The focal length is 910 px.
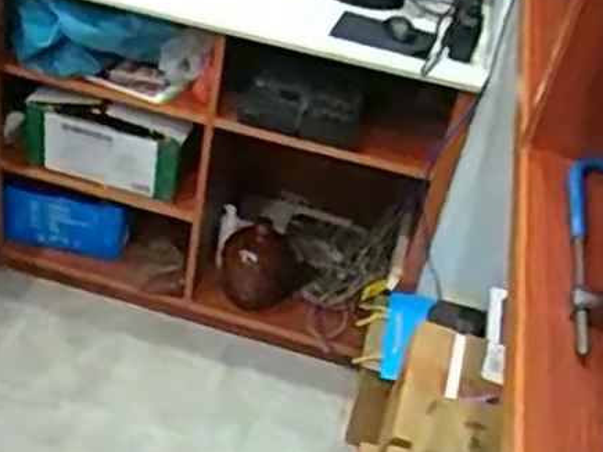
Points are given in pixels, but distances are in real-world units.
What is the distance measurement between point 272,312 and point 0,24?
0.89 meters

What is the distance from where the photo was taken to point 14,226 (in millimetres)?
2221

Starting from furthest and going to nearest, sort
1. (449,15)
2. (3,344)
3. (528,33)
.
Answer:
(3,344) → (449,15) → (528,33)

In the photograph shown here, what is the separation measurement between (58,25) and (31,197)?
501mm

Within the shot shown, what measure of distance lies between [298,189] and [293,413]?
0.61 m

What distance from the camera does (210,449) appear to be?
74.42 inches

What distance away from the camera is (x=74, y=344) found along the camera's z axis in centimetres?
210.9

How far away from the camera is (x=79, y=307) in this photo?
2.21m

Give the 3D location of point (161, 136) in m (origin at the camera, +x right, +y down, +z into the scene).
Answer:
(-0.311, -0.199, 1.999)

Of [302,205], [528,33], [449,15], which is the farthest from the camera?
[302,205]

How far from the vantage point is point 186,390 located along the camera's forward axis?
6.754 feet

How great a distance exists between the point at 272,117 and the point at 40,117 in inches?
22.27

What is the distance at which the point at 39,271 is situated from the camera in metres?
2.26

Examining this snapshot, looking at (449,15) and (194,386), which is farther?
(194,386)

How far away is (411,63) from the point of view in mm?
1765

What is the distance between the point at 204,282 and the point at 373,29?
0.74m

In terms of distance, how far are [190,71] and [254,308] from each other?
1.985 feet

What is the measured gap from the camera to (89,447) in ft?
6.16

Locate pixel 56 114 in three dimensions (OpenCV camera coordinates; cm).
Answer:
(-55.9, -25.5, 203.0)

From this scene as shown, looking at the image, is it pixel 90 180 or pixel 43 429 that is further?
pixel 90 180

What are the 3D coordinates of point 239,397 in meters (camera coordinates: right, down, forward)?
(-0.145, 0.396, 2.093)

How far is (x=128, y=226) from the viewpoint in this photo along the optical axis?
2276 millimetres

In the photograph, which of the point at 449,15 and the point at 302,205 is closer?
the point at 449,15
